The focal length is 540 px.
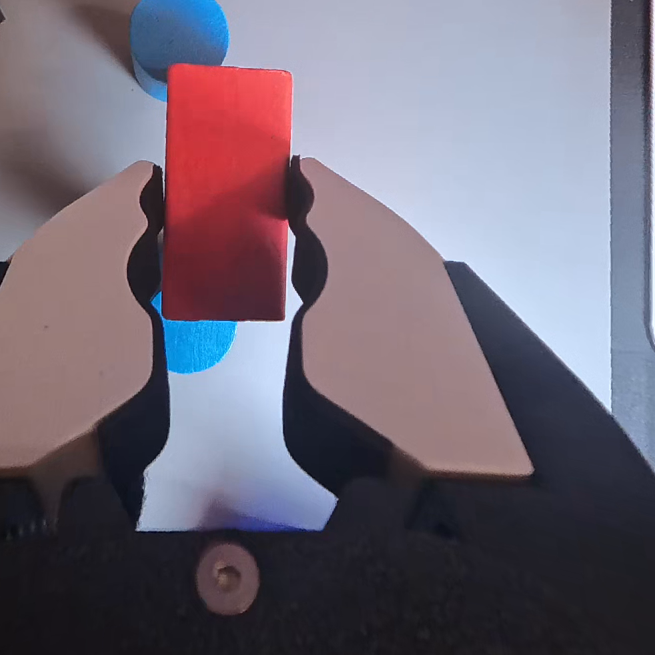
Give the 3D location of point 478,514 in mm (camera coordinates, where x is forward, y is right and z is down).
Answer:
(69, 15, 19)

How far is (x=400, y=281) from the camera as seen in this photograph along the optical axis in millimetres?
94

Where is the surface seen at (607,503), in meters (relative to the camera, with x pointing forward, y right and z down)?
(0.072, 0.029, 0.017)

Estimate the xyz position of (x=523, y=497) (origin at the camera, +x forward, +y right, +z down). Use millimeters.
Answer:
(71, 20, 17)

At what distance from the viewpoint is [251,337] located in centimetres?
23.6

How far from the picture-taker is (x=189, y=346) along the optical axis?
0.17m

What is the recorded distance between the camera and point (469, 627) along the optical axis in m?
0.06

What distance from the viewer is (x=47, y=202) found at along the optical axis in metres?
0.19

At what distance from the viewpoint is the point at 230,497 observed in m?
0.26

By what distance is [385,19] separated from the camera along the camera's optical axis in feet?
0.69

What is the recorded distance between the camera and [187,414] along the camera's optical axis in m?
0.24

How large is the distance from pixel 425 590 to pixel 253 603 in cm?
1.6

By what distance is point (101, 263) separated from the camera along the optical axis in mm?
88
